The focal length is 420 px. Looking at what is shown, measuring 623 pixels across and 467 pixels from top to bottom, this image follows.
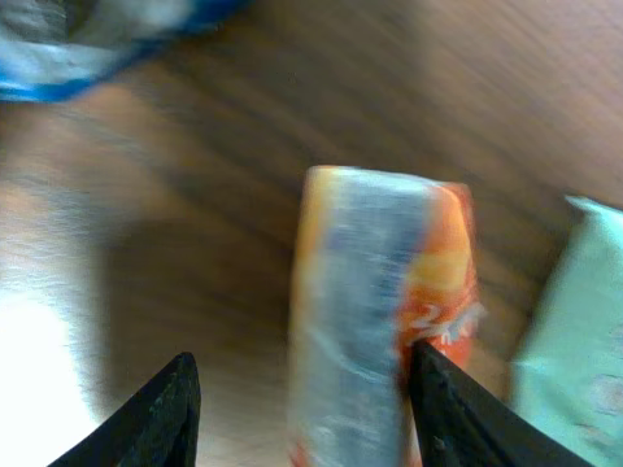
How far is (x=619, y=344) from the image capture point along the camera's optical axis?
0.438ft

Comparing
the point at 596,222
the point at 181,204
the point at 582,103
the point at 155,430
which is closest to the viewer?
the point at 155,430

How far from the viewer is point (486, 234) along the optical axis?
0.474ft

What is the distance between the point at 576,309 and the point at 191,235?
124mm

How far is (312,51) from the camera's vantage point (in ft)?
0.387

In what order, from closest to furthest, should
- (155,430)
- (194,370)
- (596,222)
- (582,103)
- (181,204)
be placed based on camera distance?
(155,430)
(194,370)
(181,204)
(596,222)
(582,103)

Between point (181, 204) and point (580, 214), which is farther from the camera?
point (580, 214)

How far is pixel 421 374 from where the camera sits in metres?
0.086

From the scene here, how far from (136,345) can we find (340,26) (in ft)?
0.341

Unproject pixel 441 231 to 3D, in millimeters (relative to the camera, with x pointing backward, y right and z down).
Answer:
(-100, 31, 0)

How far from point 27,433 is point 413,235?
0.336 ft

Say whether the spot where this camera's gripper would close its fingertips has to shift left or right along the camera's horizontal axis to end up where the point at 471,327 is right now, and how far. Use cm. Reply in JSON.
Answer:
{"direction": "right", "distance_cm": 5.8}

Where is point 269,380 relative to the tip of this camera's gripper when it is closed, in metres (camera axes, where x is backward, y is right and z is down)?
(-0.023, -0.008, 0.007)

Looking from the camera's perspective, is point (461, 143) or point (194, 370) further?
point (461, 143)

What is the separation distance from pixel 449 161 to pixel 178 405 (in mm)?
107

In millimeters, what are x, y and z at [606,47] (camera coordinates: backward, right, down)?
(-162, 111, -70)

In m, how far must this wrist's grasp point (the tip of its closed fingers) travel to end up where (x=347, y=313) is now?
0.021

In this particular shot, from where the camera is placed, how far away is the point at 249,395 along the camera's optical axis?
0.116m

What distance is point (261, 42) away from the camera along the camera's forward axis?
11.2 cm

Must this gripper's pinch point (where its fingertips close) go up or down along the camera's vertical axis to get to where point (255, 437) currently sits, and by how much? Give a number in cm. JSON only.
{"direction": "down", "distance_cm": 2.3}

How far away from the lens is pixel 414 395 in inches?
3.63

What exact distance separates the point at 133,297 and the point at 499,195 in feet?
0.393

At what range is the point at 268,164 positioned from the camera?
4.53 inches

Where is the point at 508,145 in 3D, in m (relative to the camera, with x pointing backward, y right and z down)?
(-0.146, 0.067, -0.030)

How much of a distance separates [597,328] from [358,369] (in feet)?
0.289

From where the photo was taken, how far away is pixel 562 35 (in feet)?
0.503

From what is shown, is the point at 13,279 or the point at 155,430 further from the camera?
the point at 13,279
